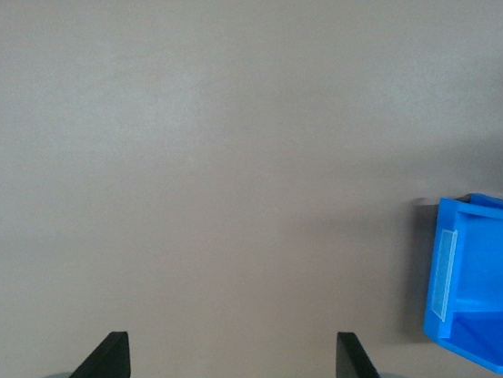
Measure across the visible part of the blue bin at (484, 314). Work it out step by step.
Actual size ≈ 26.7 cm
Edge pixels: (483, 195), (483, 366)
Size in the image = 366 − 195 = 171 px
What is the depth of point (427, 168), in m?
0.575
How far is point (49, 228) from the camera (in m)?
0.616
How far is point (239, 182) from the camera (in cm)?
58.9
